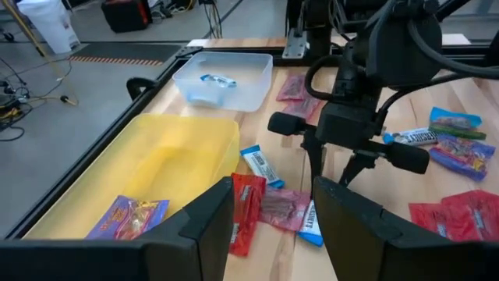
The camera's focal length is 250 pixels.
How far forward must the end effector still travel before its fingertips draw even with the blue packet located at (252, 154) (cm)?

approximately 27.5 centimetres

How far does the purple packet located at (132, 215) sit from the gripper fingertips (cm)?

approximately 29.5 centimetres

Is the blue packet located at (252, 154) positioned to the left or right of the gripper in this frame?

left

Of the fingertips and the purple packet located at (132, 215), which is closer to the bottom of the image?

the purple packet located at (132, 215)

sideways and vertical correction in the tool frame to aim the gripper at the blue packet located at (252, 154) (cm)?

1.0 centimetres left, then 10.0 centimetres down

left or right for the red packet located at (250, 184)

left

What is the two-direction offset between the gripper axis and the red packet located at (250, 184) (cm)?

1.2 centimetres left, then 12.0 centimetres down

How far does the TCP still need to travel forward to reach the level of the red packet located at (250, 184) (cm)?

approximately 21.6 centimetres

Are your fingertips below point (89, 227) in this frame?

no

